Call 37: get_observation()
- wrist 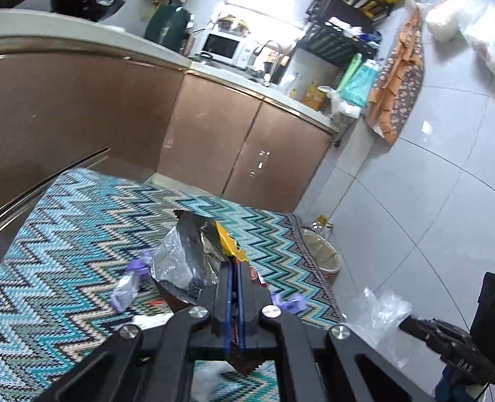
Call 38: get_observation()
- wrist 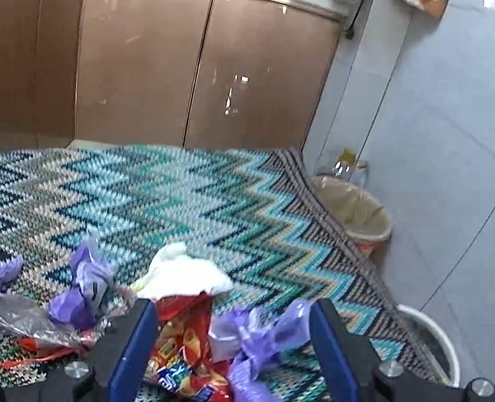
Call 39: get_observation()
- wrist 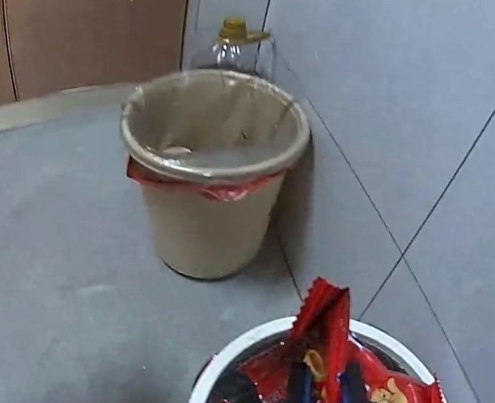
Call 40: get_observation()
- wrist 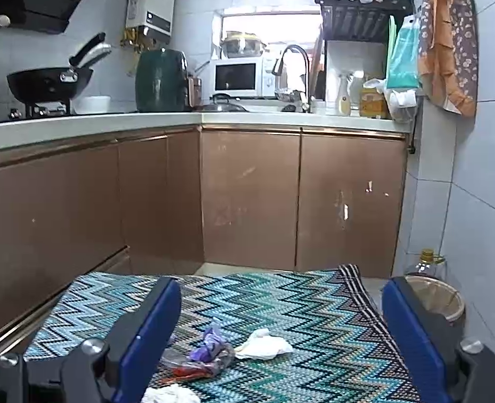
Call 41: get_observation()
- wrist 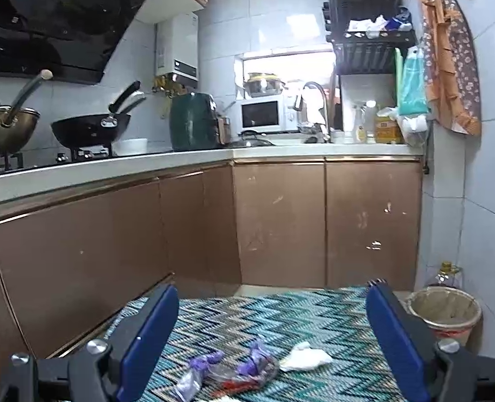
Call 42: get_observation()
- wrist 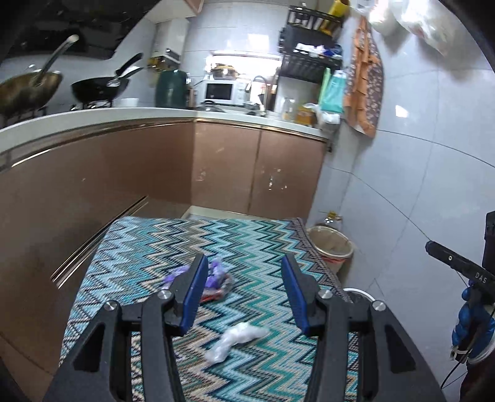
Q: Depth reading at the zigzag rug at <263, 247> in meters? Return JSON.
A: {"estimate_m": 0.502}
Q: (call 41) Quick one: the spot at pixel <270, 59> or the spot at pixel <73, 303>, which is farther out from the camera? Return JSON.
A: {"estimate": "spot at pixel <270, 59>"}
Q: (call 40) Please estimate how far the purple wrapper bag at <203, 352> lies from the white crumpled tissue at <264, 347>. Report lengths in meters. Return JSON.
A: {"estimate_m": 0.088}
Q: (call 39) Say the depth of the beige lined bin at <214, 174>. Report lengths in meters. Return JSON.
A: {"estimate_m": 0.471}
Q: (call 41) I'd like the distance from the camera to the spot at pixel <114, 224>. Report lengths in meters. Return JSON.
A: {"estimate_m": 0.702}
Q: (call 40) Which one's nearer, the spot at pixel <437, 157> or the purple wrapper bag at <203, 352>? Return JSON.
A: {"estimate": "purple wrapper bag at <203, 352>"}
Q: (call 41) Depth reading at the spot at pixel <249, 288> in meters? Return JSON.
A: {"estimate_m": 1.536}
